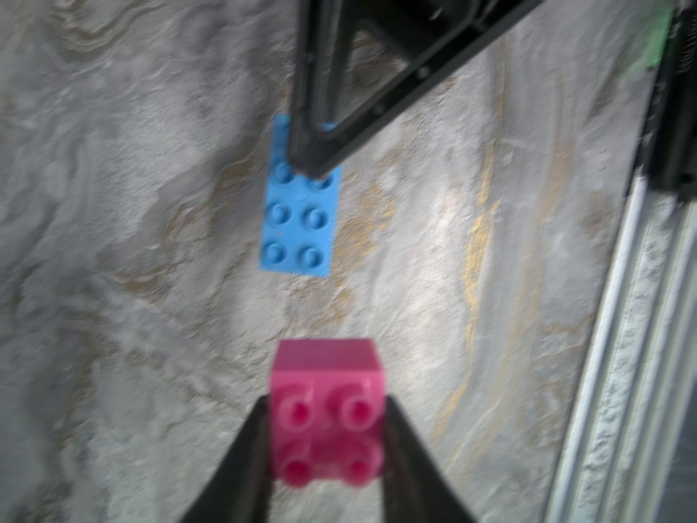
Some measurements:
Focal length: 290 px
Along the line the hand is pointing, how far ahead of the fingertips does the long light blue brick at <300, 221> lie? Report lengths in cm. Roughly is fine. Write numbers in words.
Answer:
six centimetres
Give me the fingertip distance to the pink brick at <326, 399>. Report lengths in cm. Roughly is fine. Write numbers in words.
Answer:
two centimetres
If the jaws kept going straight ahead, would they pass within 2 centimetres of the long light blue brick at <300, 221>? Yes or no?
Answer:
no
